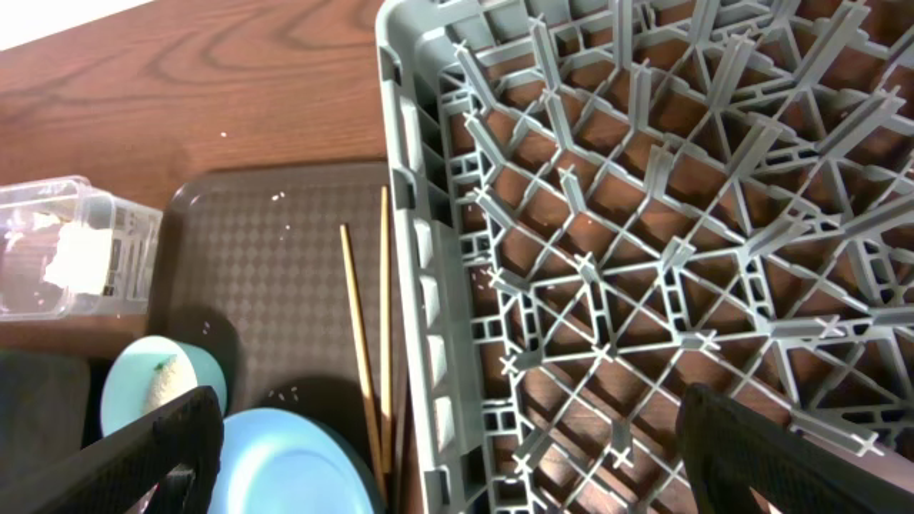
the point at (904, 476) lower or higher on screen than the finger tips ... Lower.
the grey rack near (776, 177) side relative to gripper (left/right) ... Right.
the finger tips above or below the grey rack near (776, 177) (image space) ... Below.
